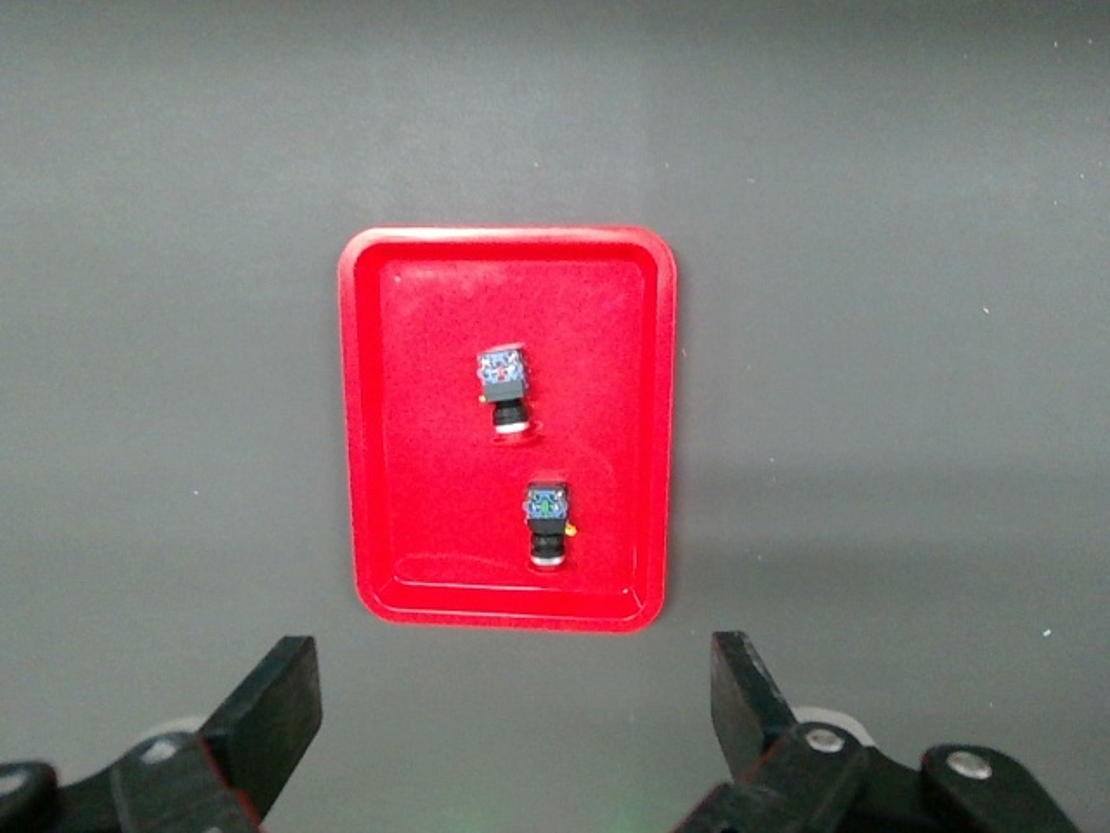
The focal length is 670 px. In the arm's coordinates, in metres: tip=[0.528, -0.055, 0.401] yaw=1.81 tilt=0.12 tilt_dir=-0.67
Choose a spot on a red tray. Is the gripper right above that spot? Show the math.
Red tray: pixel (373, 436)
Spot straight below the gripper: (592, 421)
Error right in the image: about -0.184 m
Error up in the image: about -0.010 m
Image right, in the arm's axes = (cos(yaw), sin(yaw)) = (cos(1.81), sin(1.81)) = (-0.237, 0.972)
Image up, in the arm's axes = (-sin(yaw), cos(yaw)) = (-0.972, -0.237)
Move = error right * image right + error up * image up = -0.184 * (-0.237, 0.972) + (-0.010) * (-0.972, -0.237) = (0.053, -0.176) m
New position = tip + move = (0.528, -0.055) + (0.053, -0.176) = (0.581, -0.231) m
Length of the move = sqrt(0.053^2 + (-0.176)^2) = 0.184 m
Lined up (within 0.02 m)? 0.184 >= 0.02, so no
